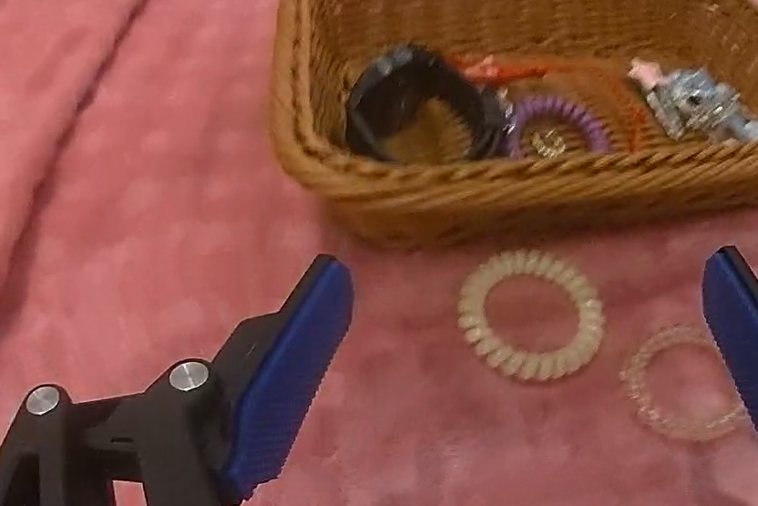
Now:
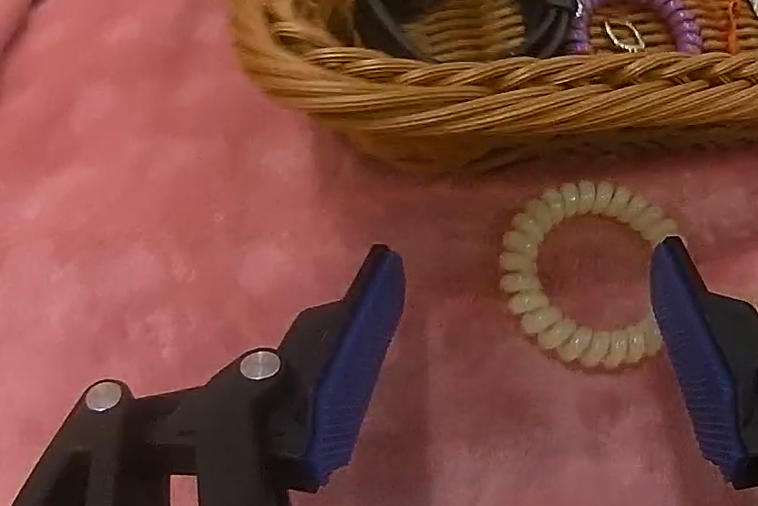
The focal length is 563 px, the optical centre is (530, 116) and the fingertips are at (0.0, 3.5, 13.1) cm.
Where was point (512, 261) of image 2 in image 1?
[466, 305]
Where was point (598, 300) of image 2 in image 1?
[531, 332]
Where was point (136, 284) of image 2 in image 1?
[189, 328]
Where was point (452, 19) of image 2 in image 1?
[417, 136]
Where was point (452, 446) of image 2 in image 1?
[426, 437]
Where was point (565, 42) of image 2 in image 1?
[499, 151]
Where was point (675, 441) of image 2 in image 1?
[594, 431]
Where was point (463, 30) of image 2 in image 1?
[425, 143]
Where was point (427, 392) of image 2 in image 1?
[408, 400]
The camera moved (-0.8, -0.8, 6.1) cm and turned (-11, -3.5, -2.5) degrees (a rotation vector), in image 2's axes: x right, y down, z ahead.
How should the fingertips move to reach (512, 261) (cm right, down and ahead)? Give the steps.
Same point in image 1: (466, 305)
Lens distortion: too large to triangulate
Estimated depth ≈ 14.2 cm
Right of the camera = (x - centre x) · depth / focal length = (512 - 530) · 14.2 / 563 = -0.5 cm
Down from the camera = (y - centre y) · depth / focal length = (261 - 116) · 14.2 / 563 = 3.7 cm
Offset = (right, down, depth) - fingertips = (-0.5, 3.7, 14.2) - (0.0, 3.5, 13.1) = (-0.5, 0.2, 1.1) cm
Is that point where the fingertips would close? maybe
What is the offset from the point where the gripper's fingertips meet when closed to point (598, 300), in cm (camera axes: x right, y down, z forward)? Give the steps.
Same point in image 1: (531, 332)
Lens distortion: too large to triangulate
Estimated depth ≈ 14.3 cm
Right of the camera ≈ 1.8 cm
Down from the camera ≈ 4.9 cm
Offset = (right, down, depth) - fingertips = (1.8, 4.9, 14.3) - (0.0, 3.5, 13.1) = (1.8, 1.4, 1.2) cm
Is that point where the fingertips would close? maybe
